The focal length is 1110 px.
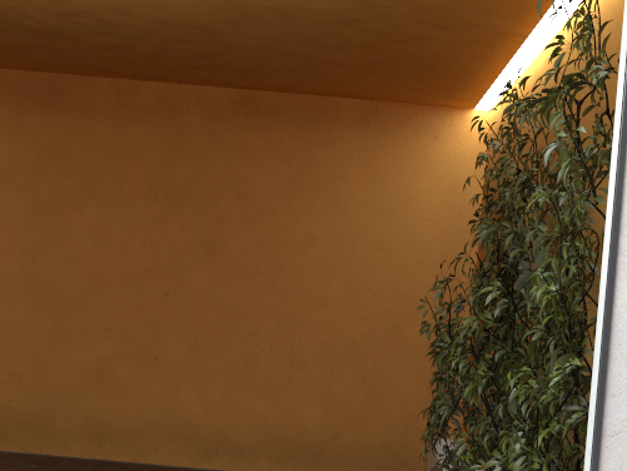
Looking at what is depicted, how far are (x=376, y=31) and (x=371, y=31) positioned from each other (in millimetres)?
29

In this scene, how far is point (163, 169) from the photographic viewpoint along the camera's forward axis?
8797mm

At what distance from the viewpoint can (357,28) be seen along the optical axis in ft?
20.2

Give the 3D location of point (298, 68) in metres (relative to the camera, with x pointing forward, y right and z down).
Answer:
(7.61, -0.10, -1.14)

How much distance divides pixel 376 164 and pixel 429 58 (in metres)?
1.99

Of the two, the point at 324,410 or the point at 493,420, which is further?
the point at 324,410

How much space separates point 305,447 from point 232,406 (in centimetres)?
67

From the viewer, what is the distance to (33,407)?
346 inches

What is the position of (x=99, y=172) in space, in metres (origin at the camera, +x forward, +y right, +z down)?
(8.82, -1.68, -0.50)

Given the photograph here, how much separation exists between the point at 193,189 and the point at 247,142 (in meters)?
0.57

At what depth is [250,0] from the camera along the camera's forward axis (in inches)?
227

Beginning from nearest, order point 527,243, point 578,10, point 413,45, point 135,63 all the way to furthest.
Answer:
1. point 578,10
2. point 527,243
3. point 413,45
4. point 135,63

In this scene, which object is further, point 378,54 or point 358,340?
point 358,340

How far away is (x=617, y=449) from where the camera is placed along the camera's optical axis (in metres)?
2.97

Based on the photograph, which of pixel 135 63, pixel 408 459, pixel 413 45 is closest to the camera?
pixel 413 45

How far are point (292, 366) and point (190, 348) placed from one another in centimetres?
81

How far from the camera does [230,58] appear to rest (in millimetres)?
7469

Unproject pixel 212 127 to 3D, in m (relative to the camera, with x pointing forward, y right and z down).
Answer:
(8.79, -0.80, -0.85)

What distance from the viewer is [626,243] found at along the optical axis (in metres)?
2.99

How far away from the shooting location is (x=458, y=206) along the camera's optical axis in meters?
8.70

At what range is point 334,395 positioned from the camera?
8.70m

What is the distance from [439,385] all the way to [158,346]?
4.24 m
